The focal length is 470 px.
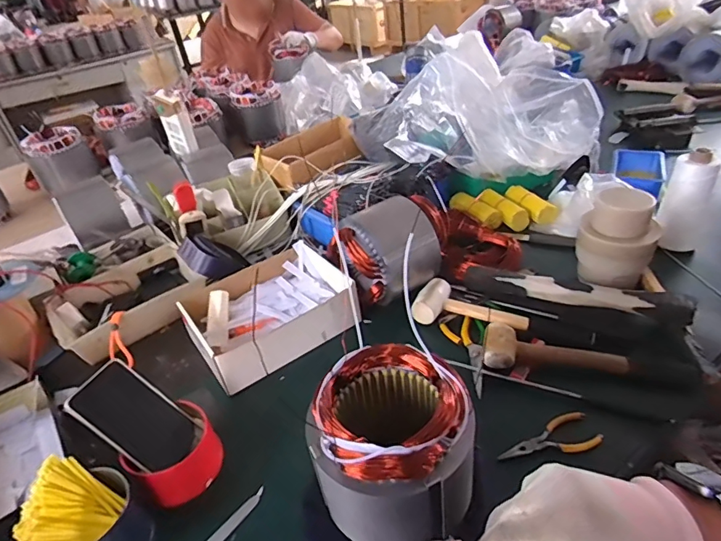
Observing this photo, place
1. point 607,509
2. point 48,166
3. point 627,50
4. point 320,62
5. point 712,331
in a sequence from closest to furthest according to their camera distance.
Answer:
1. point 607,509
2. point 712,331
3. point 48,166
4. point 320,62
5. point 627,50

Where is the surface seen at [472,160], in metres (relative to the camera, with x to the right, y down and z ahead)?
(0.218, -0.214, 0.907)

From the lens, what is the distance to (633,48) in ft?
5.679

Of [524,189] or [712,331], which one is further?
[524,189]

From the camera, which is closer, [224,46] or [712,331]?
[712,331]

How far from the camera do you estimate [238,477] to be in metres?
0.569

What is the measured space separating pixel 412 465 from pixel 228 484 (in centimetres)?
28.9

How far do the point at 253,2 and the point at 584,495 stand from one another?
7.408ft

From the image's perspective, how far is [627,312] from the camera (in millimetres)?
688

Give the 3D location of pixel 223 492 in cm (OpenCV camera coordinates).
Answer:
(-16.4, 26.6, 55.9)

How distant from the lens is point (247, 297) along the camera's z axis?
2.543ft

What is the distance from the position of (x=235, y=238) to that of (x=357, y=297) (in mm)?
323

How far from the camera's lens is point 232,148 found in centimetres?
145.4

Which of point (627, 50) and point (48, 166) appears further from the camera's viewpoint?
point (627, 50)

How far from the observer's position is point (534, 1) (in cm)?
236.2

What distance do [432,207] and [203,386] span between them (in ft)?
1.496

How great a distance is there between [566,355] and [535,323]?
0.243 feet

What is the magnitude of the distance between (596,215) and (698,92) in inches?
41.24

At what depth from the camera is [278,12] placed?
6.910 feet

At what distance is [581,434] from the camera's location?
1.859 ft

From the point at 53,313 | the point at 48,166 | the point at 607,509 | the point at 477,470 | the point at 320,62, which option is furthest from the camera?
the point at 320,62

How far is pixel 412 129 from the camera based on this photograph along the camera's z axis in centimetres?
96.6

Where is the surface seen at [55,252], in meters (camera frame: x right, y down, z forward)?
(-0.662, -0.039, 1.013)
